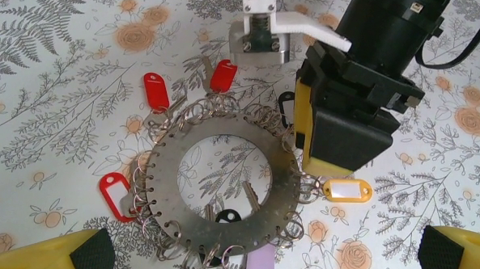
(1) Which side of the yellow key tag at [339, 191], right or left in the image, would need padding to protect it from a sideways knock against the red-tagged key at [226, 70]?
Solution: Left
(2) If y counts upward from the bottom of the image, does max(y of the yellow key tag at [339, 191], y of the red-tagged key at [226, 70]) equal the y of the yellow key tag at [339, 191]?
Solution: No
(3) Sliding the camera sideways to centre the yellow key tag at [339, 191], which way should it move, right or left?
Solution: Right
